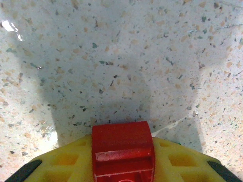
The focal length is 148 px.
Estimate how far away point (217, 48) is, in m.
0.08
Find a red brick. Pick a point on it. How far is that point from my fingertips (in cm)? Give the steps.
Where the fingertips would meet: pixel (123, 144), depth ≈ 9.3 cm
Red brick: pixel (122, 142), depth ≈ 7.5 cm
Forward = object depth - fingertip depth = 7.5 - 9.3 = -1.8 cm
Right of the fingertips ≈ -0.1 cm
Down from the fingertips ≈ -0.8 cm
Total distance = √(forward² + right² + down²) = √((-1.8)² + (-0.1)² + (-0.8)²) = 2.0 cm
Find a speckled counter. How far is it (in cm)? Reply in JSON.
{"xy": [125, 57], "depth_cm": 7.4}
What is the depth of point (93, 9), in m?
0.06
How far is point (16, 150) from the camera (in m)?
0.08
